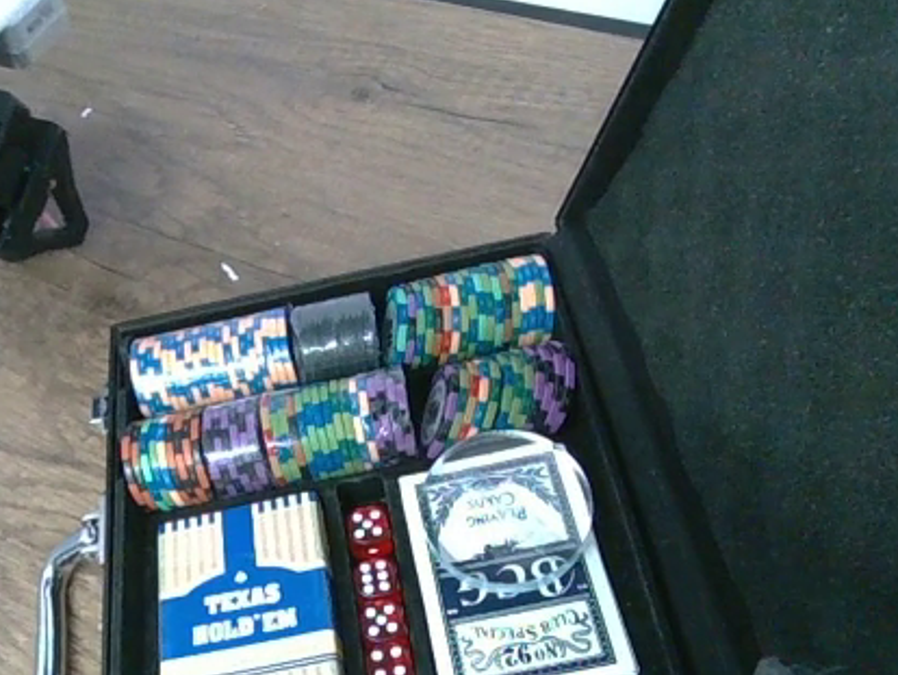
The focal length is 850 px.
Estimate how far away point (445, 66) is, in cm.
49.4
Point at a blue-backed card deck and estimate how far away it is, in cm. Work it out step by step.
Position in the image: (506, 511)
Edges: (424, 595), (601, 561)
Apparent size = sqrt((601 - 424)^2 + (595 - 561)^2) = 180 px
True size ≈ 6.3 cm
Distance = focal length * true size / apparent size = 850 * 6.3 / 180 = 29.8 cm
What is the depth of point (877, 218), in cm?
21.8
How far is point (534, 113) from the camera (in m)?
0.460
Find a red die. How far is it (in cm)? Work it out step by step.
Position in the image: (371, 532)
Edges: (366, 506), (373, 557)
Apparent size = sqrt((373 - 366)^2 + (557 - 506)^2) = 51 px
True size ≈ 2.0 cm
Distance = focal length * true size / apparent size = 850 * 2.0 / 51 = 33.3 cm
